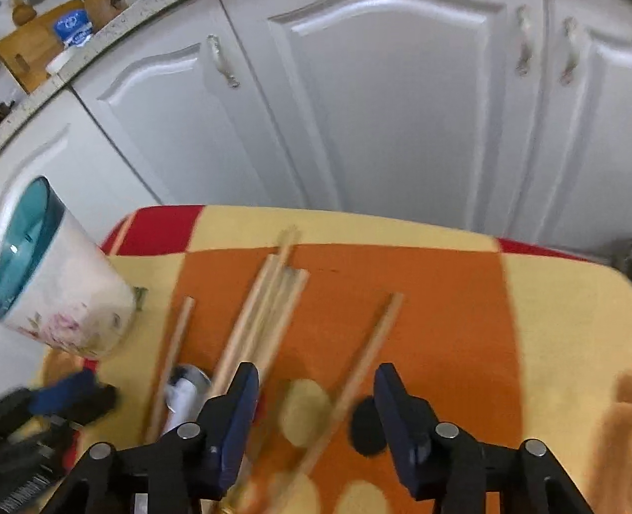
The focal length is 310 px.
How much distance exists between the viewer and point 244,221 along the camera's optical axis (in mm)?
278

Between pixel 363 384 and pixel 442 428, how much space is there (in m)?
0.102

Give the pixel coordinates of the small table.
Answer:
(583, 339)

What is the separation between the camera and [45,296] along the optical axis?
0.157m

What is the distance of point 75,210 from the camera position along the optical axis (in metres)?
0.548

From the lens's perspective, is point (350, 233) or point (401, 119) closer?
point (350, 233)

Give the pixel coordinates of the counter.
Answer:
[100, 45]

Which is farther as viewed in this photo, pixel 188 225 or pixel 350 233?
pixel 188 225

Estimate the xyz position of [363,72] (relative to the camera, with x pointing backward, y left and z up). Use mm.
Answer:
(-392, -69, 274)

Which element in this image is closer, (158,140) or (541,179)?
(541,179)

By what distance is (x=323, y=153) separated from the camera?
553 mm

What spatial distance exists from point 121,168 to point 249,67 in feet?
1.535

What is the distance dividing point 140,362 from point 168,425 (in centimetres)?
7.1

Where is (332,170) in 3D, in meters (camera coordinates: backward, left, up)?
(-0.584, -0.032, 0.169)

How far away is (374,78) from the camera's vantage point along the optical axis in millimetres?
397

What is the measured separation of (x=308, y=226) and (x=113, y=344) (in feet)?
0.675

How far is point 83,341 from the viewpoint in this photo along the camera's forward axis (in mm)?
200

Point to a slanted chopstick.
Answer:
(358,374)

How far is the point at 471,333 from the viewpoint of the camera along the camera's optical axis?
0.556 feet

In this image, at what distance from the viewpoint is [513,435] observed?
0.415 feet
